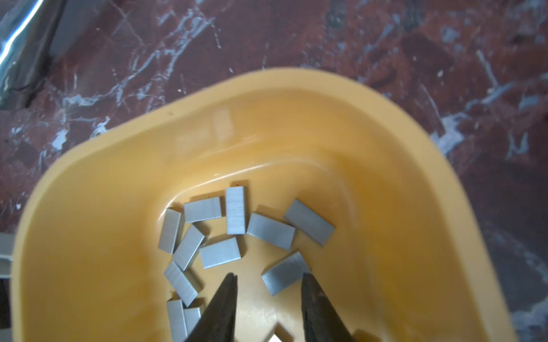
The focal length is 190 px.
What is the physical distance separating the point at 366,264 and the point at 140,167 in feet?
0.41

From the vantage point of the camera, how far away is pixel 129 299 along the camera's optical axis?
115 mm

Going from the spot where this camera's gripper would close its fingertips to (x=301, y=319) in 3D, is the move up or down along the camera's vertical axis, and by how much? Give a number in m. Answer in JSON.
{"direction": "down", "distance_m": 0.028}

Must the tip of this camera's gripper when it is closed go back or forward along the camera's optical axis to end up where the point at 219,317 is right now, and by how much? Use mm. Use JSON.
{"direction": "back", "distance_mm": 28}

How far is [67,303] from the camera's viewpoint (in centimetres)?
8.9

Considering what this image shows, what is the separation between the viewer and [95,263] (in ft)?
0.34

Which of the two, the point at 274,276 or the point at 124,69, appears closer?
the point at 274,276

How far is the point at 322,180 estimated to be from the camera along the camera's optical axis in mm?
111

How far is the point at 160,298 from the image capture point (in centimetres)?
12.9

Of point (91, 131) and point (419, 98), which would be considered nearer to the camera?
point (419, 98)

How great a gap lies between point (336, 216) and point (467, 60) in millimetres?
102

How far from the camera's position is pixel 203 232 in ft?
0.42

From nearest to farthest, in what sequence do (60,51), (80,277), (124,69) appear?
1. (80,277)
2. (124,69)
3. (60,51)

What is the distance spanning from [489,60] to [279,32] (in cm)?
11.4

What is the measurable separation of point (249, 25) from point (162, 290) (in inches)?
7.08

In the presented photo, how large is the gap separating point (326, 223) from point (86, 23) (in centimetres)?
25.8

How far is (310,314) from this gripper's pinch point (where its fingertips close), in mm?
27

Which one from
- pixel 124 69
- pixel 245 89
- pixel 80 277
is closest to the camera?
pixel 245 89

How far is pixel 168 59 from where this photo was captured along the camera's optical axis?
0.15 meters

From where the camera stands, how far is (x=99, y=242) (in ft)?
0.34

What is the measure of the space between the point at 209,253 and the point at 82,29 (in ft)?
0.73

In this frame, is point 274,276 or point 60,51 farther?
point 60,51

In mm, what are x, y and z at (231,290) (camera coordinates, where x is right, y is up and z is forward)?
(-15, -47, 82)

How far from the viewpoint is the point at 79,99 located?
6.80 inches

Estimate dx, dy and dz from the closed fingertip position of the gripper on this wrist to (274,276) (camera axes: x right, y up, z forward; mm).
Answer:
(5, -6, 17)

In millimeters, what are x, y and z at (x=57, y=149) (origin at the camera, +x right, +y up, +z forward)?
(-193, 20, 177)

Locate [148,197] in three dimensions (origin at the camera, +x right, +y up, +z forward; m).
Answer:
(-0.075, -0.015, 0.123)
